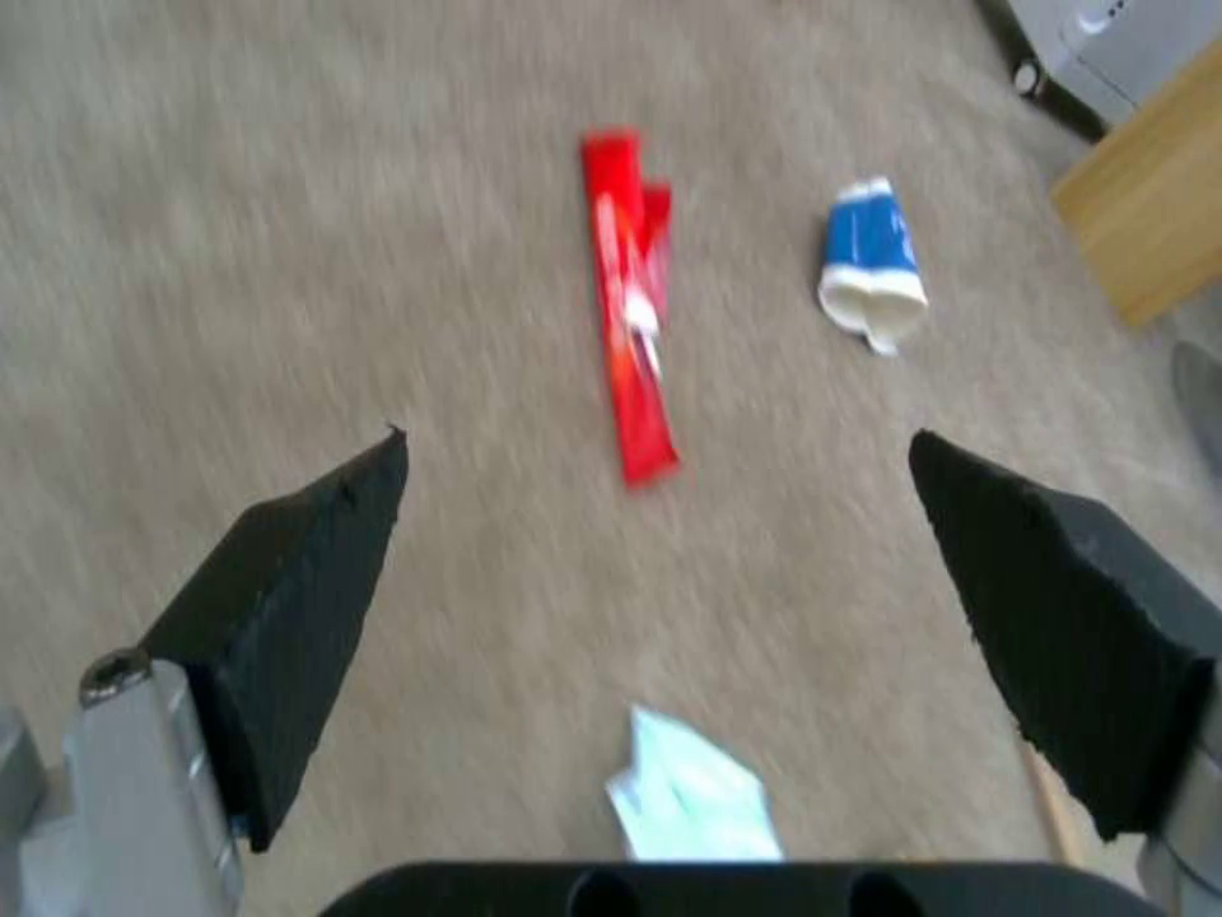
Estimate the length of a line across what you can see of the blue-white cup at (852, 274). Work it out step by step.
Actual size ≈ 9.1 cm
Endpoints: (817, 284), (915, 257)
Apparent size = sqrt((915 - 817)^2 + (284 - 257)^2) = 102 px
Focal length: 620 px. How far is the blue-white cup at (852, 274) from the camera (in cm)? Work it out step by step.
Distance from the camera = focal length * actual size / apparent size = 620 * 9.1 / 102 = 55.3 cm
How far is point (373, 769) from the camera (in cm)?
28.0
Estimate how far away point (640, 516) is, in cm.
39.7
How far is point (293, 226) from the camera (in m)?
0.350
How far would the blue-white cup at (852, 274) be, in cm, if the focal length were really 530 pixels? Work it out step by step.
Distance from the camera = focal length * actual size / apparent size = 530 * 9.1 / 102 = 47.3 cm
